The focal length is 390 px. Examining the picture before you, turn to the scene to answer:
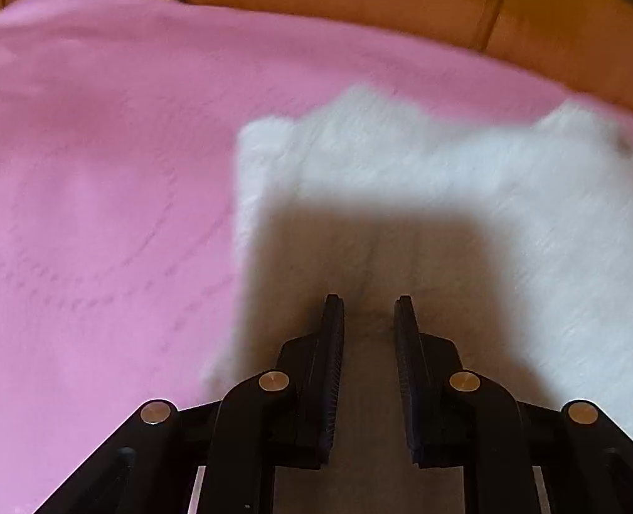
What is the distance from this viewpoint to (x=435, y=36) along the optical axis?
1.280 feet

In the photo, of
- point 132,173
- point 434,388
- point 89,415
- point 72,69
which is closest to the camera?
point 434,388

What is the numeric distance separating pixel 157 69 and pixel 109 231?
0.181 metres

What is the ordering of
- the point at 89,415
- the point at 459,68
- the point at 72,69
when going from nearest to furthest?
the point at 89,415 → the point at 72,69 → the point at 459,68

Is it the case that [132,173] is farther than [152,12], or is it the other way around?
[152,12]

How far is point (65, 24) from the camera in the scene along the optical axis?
0.335 meters

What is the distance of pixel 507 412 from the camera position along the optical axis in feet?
0.224

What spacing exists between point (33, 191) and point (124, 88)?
0.404ft

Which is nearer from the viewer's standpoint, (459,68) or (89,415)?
(89,415)

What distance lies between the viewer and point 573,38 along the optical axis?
1.134 feet

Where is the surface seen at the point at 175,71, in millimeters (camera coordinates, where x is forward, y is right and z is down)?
(289, -125, -153)

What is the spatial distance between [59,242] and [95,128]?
0.331 feet

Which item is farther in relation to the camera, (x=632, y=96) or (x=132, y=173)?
(x=632, y=96)

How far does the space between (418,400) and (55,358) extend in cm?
15.6

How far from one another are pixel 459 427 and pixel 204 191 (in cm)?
17.6

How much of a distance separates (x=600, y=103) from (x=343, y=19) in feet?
1.222

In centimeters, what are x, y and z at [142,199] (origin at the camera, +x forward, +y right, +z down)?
(19.9, -9.7, -2.9)

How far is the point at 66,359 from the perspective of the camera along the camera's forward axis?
0.476 feet

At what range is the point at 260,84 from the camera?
0.934ft

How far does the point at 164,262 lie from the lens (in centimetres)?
17.8

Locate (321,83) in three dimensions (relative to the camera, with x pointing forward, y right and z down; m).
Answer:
(0.297, 0.002, -0.142)

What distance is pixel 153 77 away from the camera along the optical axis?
279mm

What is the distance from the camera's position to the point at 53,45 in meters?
0.307
